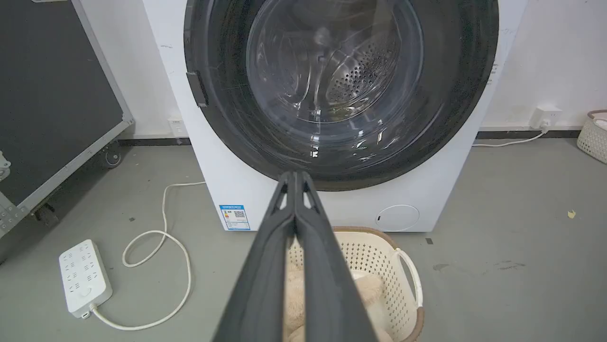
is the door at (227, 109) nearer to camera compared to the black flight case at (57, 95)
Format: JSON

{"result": true}

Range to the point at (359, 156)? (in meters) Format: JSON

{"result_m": 0.466}

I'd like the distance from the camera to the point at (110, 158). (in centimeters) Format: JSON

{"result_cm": 105.7}

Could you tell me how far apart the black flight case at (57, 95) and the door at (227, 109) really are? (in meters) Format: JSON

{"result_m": 0.808}

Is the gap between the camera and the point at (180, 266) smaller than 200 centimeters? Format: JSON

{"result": true}

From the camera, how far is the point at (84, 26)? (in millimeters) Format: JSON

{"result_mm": 850}

